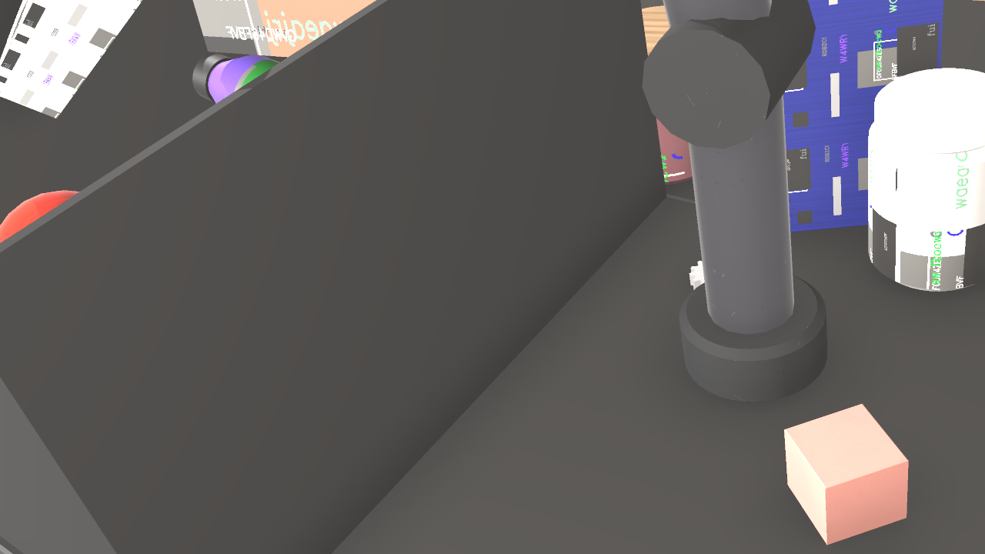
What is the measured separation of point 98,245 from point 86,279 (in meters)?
0.013

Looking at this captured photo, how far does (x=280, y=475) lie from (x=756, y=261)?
0.234 m

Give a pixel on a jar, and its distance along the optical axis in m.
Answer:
(929, 180), 0.506 m

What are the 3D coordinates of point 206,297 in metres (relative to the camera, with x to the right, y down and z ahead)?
(-0.110, 0.008, 0.402)

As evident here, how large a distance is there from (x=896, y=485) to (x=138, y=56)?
1.726 ft

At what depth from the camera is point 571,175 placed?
0.582 metres

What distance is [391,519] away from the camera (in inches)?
19.83

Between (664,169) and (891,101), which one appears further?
(664,169)

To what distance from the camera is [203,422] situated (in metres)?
0.415

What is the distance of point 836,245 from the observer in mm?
599

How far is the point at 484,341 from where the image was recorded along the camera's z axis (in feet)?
1.815

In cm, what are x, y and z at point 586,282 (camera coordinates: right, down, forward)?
(5.6, 0.3, 62.1)

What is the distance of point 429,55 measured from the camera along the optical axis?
0.470 m

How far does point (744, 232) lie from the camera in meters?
0.468

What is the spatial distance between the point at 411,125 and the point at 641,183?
0.218m

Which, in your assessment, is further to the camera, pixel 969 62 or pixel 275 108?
pixel 969 62

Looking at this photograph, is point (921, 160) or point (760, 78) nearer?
point (760, 78)

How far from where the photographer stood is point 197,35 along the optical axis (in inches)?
28.15
